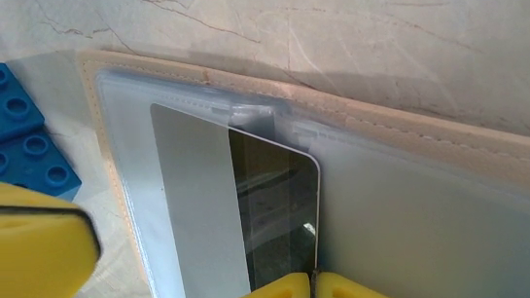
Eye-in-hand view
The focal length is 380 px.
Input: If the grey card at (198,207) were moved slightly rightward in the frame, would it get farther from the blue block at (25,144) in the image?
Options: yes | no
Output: yes
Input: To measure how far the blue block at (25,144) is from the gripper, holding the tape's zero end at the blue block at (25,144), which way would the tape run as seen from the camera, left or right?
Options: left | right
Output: right
